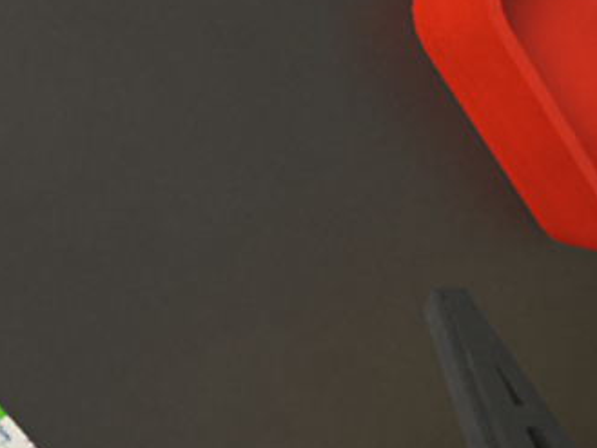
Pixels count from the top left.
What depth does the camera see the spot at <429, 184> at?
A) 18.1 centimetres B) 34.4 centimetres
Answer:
B
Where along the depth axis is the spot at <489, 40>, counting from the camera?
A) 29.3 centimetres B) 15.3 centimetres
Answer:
A
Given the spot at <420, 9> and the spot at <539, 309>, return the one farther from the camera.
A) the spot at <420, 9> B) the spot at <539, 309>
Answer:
B
